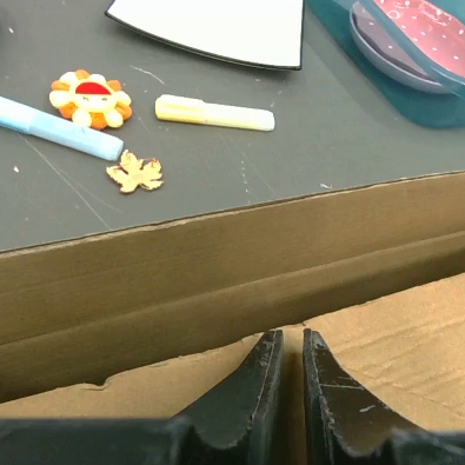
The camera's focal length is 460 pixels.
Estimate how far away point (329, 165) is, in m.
0.479
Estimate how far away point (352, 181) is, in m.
0.477
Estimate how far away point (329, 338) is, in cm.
15.6
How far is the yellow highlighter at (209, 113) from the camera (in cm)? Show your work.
True size ≈ 11.8 cm
Endpoints: (156, 106), (275, 123)
Size in the image = √((275 - 156)² + (123 - 106)²) = 120 px
Distance = focal length × true size / size in the image = 460 × 11.8 / 120 = 45.2 cm
